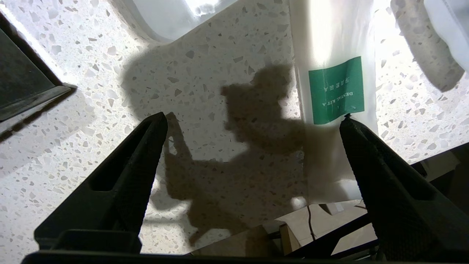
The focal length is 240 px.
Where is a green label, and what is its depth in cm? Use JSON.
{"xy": [336, 90], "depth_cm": 12.0}
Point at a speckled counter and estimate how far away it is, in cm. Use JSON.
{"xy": [205, 55], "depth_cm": 12.3}
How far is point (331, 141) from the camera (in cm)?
13.4
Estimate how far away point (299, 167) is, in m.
0.147
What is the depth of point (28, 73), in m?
0.116
